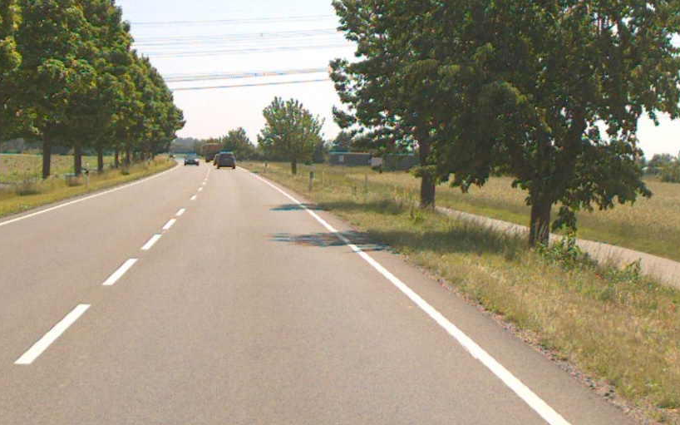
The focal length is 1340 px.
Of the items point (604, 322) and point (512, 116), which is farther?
point (512, 116)

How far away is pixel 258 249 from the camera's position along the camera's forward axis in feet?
70.9

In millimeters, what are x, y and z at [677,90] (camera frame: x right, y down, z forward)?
(7210, -2500, 28960)

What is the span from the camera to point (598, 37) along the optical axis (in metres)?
26.2

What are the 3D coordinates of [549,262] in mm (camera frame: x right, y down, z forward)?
(3137, 706, 20277)

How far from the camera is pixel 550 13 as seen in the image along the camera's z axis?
26278 millimetres

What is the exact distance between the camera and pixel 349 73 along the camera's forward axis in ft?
143

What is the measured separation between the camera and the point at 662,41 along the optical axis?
25.9 meters

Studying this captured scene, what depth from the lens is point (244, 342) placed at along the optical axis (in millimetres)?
10977

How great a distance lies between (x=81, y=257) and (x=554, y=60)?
10.5 meters

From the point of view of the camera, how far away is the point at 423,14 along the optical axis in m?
27.3

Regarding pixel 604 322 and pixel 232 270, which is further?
pixel 232 270

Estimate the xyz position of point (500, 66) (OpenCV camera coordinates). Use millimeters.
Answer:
(3077, -2700, 25926)

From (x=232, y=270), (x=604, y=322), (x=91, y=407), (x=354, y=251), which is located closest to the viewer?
(x=91, y=407)

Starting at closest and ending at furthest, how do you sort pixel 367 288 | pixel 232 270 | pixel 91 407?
pixel 91 407, pixel 367 288, pixel 232 270

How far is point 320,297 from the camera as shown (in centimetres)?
1460

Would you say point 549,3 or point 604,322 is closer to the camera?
point 604,322

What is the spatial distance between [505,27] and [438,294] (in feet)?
37.6

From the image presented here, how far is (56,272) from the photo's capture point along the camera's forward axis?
56.2 ft

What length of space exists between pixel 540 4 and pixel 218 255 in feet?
30.8

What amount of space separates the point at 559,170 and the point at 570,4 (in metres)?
3.20

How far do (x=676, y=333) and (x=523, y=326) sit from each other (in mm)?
1602

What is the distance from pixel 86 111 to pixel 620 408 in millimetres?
57107
